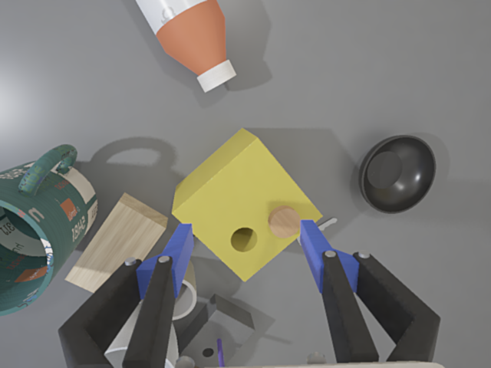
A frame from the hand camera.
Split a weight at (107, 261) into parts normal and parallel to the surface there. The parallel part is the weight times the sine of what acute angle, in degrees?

0

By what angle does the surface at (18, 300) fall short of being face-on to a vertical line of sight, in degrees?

90

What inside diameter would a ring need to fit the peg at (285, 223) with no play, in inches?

1

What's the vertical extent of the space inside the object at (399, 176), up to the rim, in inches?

1

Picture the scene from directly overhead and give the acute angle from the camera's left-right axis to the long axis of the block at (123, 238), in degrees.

53

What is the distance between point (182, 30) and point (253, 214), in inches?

6

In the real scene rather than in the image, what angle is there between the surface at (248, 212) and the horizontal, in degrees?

0

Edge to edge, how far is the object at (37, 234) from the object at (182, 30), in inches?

4

